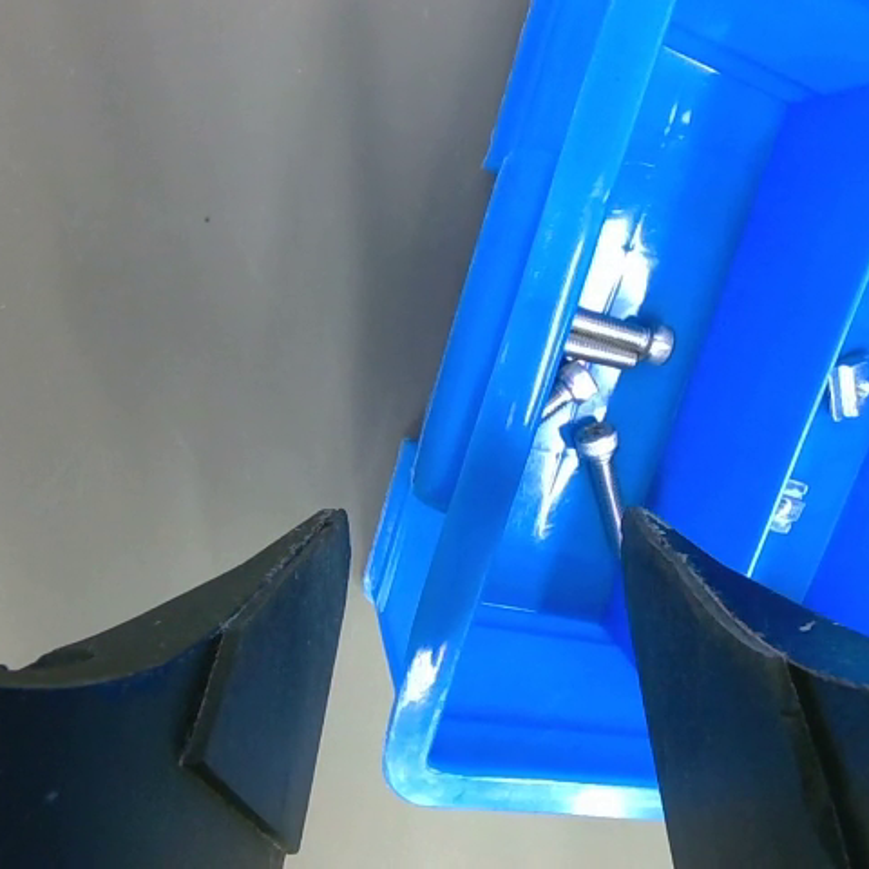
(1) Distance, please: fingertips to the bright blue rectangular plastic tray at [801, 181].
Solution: 0.136 m
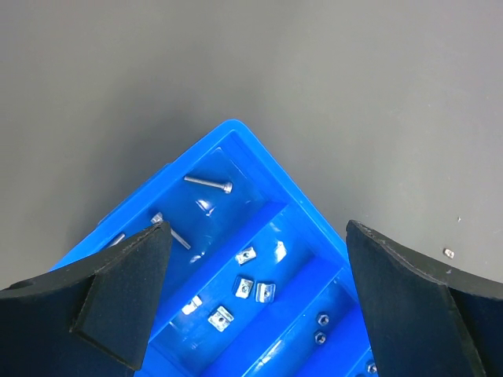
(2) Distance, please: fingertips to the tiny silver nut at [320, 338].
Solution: 0.261 m
